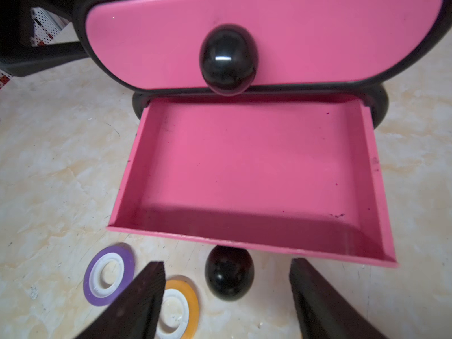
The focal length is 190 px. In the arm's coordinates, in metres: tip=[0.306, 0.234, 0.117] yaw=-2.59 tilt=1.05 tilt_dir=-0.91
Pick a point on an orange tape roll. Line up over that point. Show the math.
Orange tape roll: at (178, 308)
Where the gripper would land: (231, 278)
Gap right in the image ≈ -0.068 m
Gap up in the image ≈ -0.018 m
Image right, in the arm's axes = (cos(yaw), sin(yaw)) = (cos(-2.59), sin(-2.59)) = (-0.852, -0.524)
Image up, in the arm's axes = (-sin(yaw), cos(yaw)) = (0.524, -0.852)
Move = gap right × image right + gap up × image up = -0.068 × (-0.852, -0.524) + (-0.018) × (0.524, -0.852) = (0.049, 0.051) m
Goal = tip + move = (0.306, 0.234) + (0.049, 0.051) = (0.355, 0.285) m
Distance to move = √(0.049² + 0.051²) = 0.071 m
Already lined up (within 0.02 m)? 0.071 ≥ 0.02, so no
